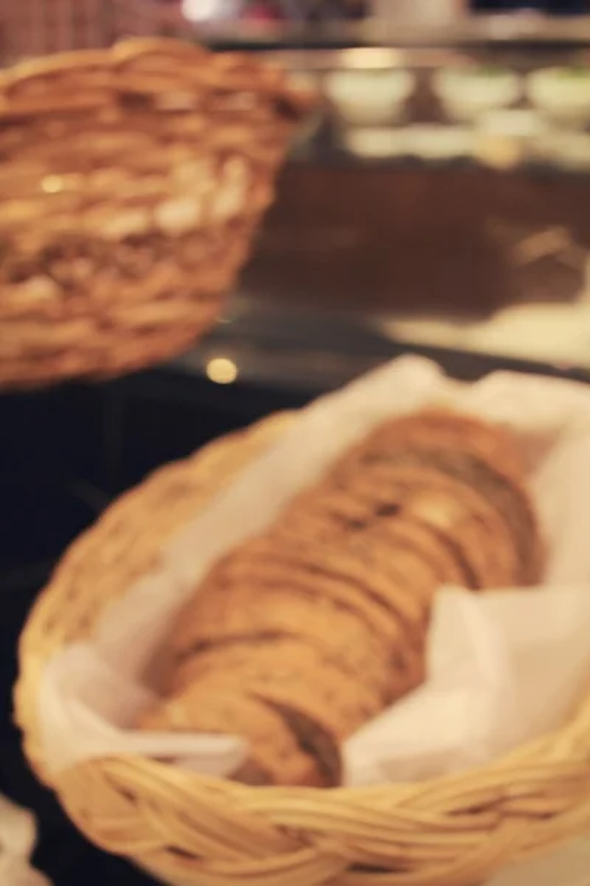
how long is the round bread slice located at (298, 581) Answer: Roughly 9.5cm
Test: the bread loaf width greater than 6cm? (Y/N) Answer: Y
What is the distance between the camera and the round bread slice located at (298, 581)? Answer: Roughly 74.7cm
